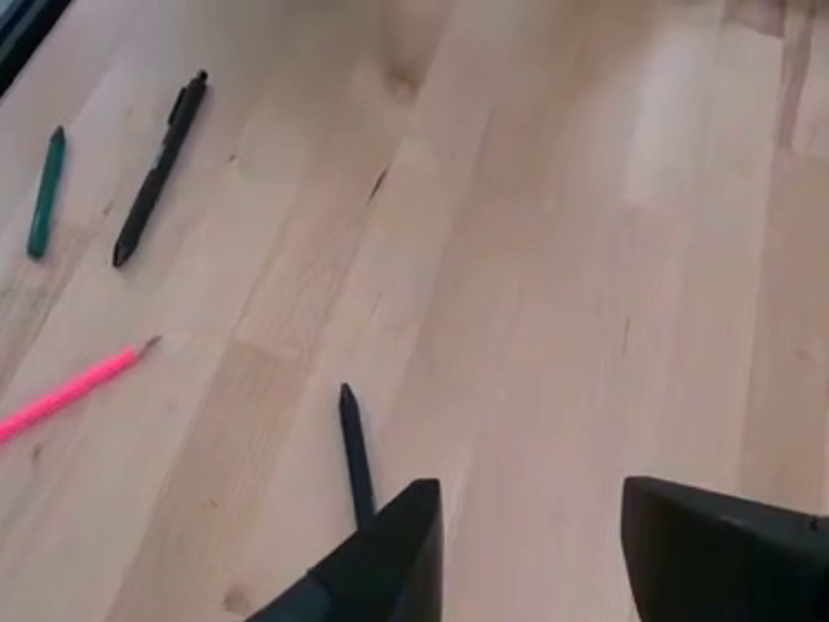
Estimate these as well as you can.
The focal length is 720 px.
Q: If the image were cropped to keep only x < width / 2, would the dark green crayon at pixel x=40, y=229 be cut out?
A) yes
B) no
A: B) no
Q: For a vector drawn from the black pencil at pixel x=359, y=472 to the dark green crayon at pixel x=40, y=229 in image coordinates, does its horizontal component point right or left?
A) left
B) right
A: A) left
Q: Seen from the wrist camera, if the black pencil at pixel x=359, y=472 were carried over to a box held by the gripper, which way would the black pencil at pixel x=359, y=472 move, right or left?
A) left
B) right
A: B) right
